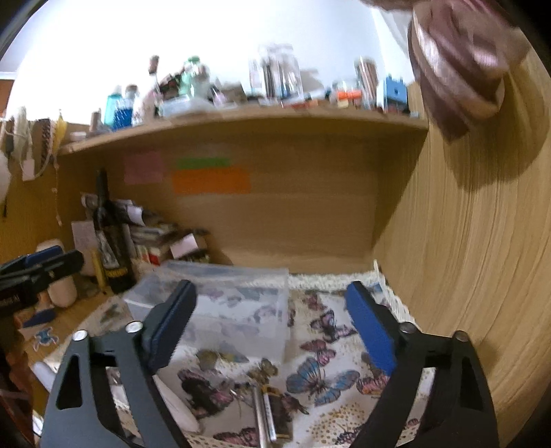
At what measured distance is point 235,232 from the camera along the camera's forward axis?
0.54 m

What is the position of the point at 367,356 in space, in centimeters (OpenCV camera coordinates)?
(13.9, 18.2, 24.2)

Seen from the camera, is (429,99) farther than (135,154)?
No

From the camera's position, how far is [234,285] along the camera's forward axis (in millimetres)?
467

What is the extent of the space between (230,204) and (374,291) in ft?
1.30

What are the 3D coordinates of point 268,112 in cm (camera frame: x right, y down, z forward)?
(-0.3, -15.7, 25.8)

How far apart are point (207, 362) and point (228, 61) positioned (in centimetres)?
66.3

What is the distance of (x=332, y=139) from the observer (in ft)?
1.49

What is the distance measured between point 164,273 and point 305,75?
0.57 meters

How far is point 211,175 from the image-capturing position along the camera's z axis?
1.652 feet

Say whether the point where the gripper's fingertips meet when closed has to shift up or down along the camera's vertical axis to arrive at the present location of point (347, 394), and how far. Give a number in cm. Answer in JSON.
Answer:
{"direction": "down", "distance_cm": 16.0}

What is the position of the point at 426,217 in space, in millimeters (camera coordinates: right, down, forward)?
(248, -18, 271)

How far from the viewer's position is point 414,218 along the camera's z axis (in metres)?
0.31

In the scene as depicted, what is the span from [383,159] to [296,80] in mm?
270

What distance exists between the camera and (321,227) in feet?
1.70

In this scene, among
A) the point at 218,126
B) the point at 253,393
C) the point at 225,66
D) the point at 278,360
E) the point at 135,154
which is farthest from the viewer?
the point at 135,154

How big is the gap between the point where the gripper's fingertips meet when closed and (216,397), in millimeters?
197

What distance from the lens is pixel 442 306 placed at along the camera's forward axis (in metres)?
0.21

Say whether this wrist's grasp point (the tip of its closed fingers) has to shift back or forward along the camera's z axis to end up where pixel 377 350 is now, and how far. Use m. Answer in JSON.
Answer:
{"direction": "back", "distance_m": 0.063}

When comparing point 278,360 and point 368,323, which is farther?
point 278,360

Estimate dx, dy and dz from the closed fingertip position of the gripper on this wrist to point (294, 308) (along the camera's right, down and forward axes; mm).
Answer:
(46, 119, 263)

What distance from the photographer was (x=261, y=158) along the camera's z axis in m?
0.48

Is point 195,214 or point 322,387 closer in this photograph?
point 322,387

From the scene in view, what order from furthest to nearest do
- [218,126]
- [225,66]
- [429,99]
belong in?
[225,66], [218,126], [429,99]

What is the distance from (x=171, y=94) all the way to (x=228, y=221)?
0.36 metres

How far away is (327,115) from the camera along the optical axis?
0.25m

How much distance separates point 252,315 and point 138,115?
0.43 metres
